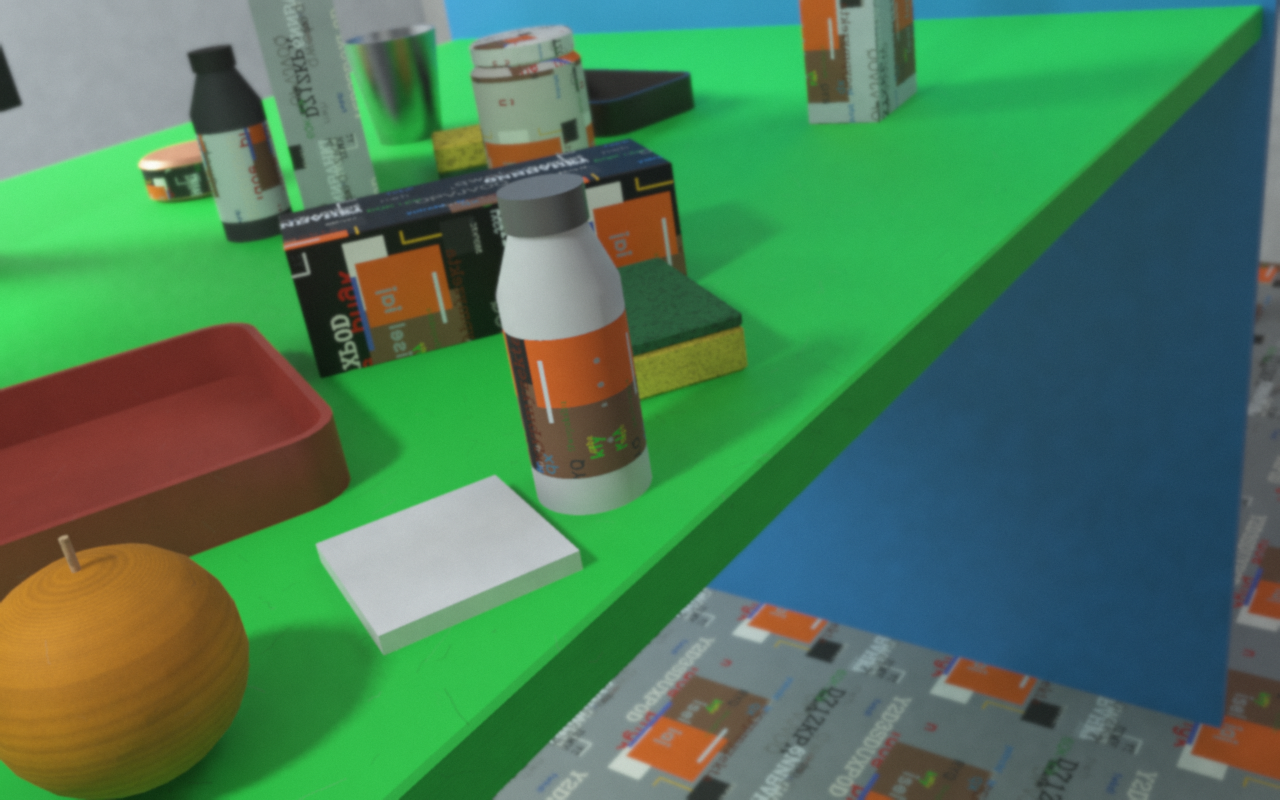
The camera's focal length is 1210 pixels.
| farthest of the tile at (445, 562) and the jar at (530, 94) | jar |
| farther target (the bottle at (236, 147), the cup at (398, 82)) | cup |
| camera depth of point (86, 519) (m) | 0.428 |
